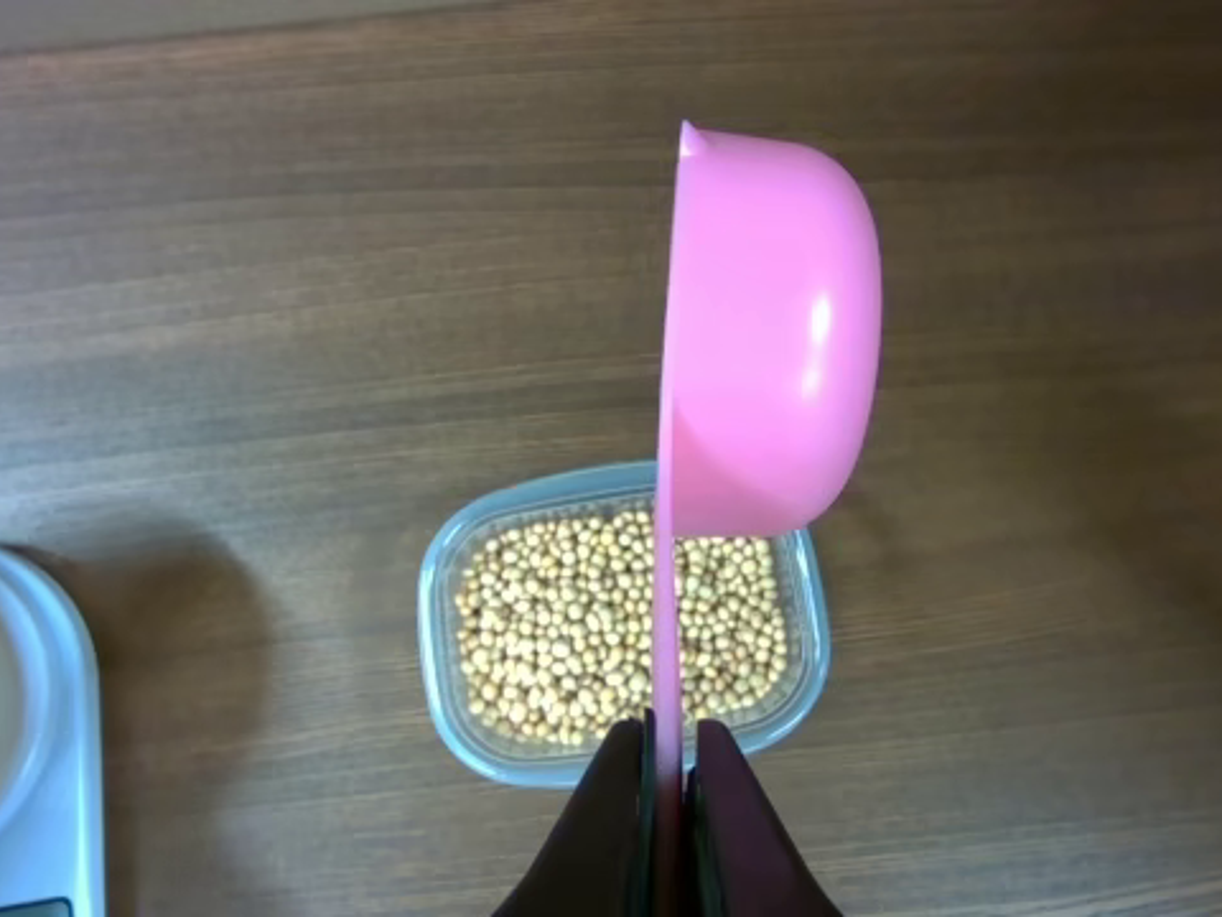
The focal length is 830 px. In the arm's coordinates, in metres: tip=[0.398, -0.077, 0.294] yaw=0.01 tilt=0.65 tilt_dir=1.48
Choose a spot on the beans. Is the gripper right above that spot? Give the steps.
Beans: pixel (614, 625)
Spot straight below the gripper: (623, 676)
Error right in the picture ≈ -0.004 m
Error up in the picture ≈ 0.020 m
Picture right, in the arm's axes = (cos(yaw), sin(yaw)) = (cos(0.01), sin(0.01)) = (1.000, 0.010)
Picture up, in the arm's axes = (-sin(yaw), cos(yaw)) = (-0.010, 1.000)
Move = error right × picture right + error up × picture up = -0.004 × (1.000, 0.010) + 0.020 × (-0.010, 1.000) = (-0.004, 0.020) m
Goal = tip + move = (0.398, -0.077) + (-0.004, 0.020) = (0.394, -0.057) m
Length of the move = √((-0.004)² + 0.020²) = 0.02040 m
Lined up (within 0.02 m)? 0.02040 ≥ 0.02, so no
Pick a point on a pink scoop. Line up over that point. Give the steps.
Pink scoop: pixel (770, 332)
Spot straight below the gripper: (623, 676)
Error right in the picture ≈ 0.013 m
Error up in the picture ≈ 0.053 m
Picture right, in the arm's axes = (cos(yaw), sin(yaw)) = (cos(0.01), sin(0.01)) = (1.000, 0.010)
Picture up, in the arm's axes = (-sin(yaw), cos(yaw)) = (-0.010, 1.000)
Move = error right × picture right + error up × picture up = 0.013 × (1.000, 0.010) + 0.053 × (-0.010, 1.000) = (0.012, 0.053) m
Goal = tip + move = (0.398, -0.077) + (0.012, 0.053) = (0.410, -0.024) m
Length of the move = √(0.012² + 0.053²) = 0.054 m
Lined up before the move (within 0.02 m)? 0.054 ≥ 0.02, so no
